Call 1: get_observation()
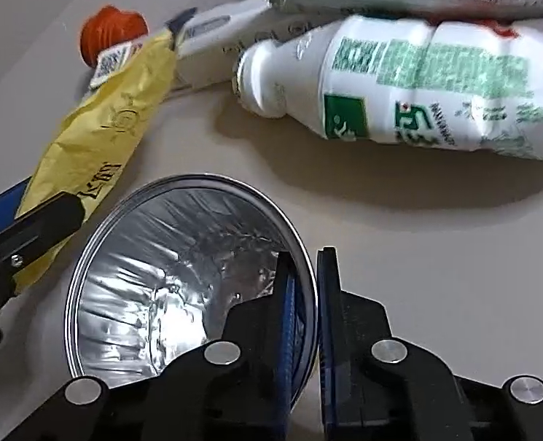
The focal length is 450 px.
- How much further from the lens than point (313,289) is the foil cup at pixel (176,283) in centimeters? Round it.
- roughly 4 centimeters
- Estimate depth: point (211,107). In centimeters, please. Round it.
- roughly 22 centimeters
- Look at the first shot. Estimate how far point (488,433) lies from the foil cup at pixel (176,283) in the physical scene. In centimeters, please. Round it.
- roughly 11 centimeters
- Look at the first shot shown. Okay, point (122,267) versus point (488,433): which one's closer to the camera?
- point (488,433)
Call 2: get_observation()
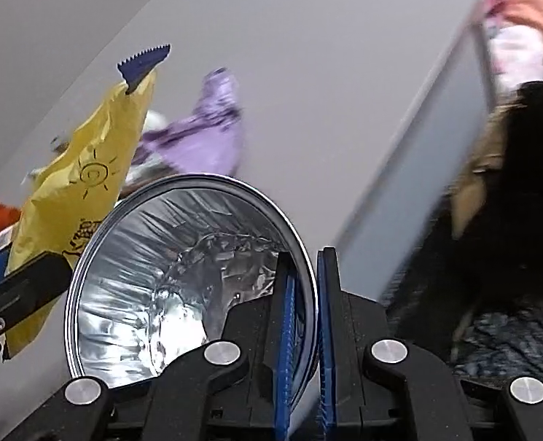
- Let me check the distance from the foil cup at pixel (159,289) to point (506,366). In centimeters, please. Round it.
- roughly 40 centimeters
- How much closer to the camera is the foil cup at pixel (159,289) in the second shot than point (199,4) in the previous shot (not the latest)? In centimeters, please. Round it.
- 10 centimeters
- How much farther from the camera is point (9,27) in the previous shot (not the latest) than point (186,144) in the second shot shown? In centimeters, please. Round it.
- 7 centimeters
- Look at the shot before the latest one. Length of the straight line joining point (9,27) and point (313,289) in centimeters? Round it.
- roughly 40 centimeters
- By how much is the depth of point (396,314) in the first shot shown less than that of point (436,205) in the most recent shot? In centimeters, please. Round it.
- 19 centimeters
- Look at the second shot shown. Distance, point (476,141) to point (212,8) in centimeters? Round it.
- roughly 33 centimeters
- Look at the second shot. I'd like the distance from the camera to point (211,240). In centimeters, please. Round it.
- roughly 15 centimeters
